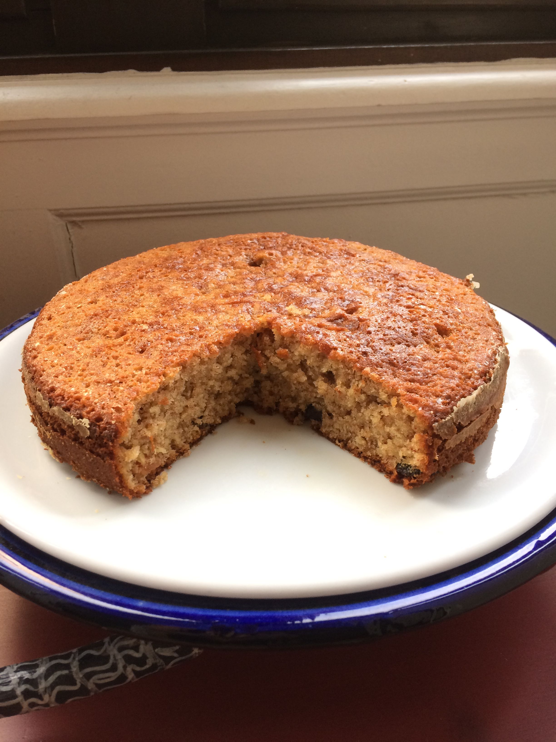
- what's the real distance the surface at column 334, row 507 to the round cake seen at column 263, row 355
1. 12.8 centimeters 2. 8.3 centimeters
- 2
- is the surface at column 30, row 58 more distant from the lens than the surface at column 210, row 479
1. No 2. Yes
- 2
- What is the distance between the surface at column 210, row 479 and the surface at column 30, row 58, measured point to point?
1. 15.0 centimeters 2. 24.3 centimeters 3. 9.3 centimeters
- 2
- What's the distance to the round cake seen at column 263, row 355 from the camera position?
1. 77.3 centimeters 2. 346.6 centimeters 3. 163.6 centimeters 4. 36.5 centimeters
- 4
- Tell me how far into the scene the surface at column 334, row 507 sits, measured from the camera.
1. 31.3 centimeters 2. 48.8 centimeters 3. 12.9 centimeters 4. 20.1 centimeters
- 1
- I'm checking: the surface at column 77, row 43 further than 92 centimeters from the camera?
1. No 2. Yes
- 1
